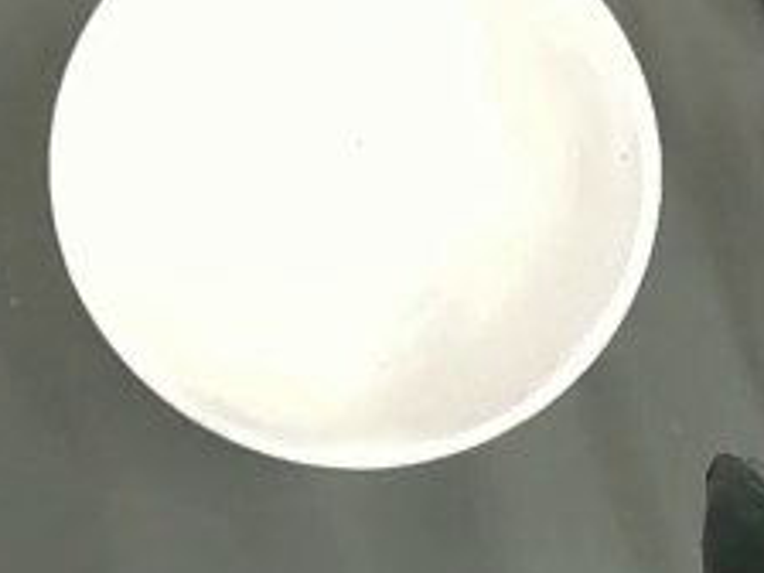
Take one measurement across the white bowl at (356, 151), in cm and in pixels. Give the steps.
Actual span ≈ 11.4 cm
Edges: (52, 173), (659, 173)
Span in the image = 659 - 52 = 607 px
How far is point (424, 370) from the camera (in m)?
0.28
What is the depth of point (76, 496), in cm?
29.9
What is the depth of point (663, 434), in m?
0.30
